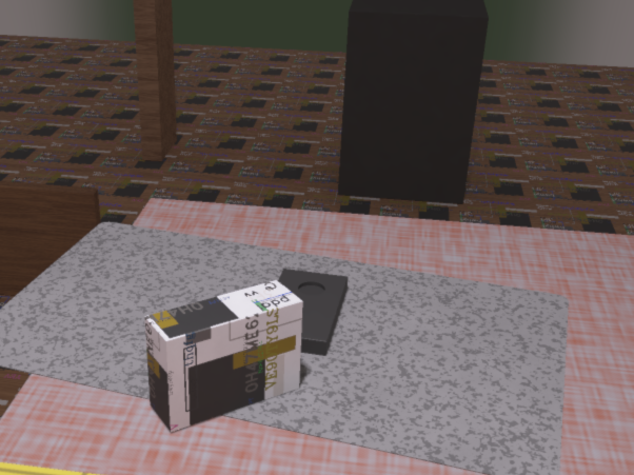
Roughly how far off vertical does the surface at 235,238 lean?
About 88 degrees
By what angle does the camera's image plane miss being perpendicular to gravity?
About 64 degrees
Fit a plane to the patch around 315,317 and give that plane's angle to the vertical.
About 90 degrees
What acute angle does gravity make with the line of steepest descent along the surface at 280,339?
About 0 degrees
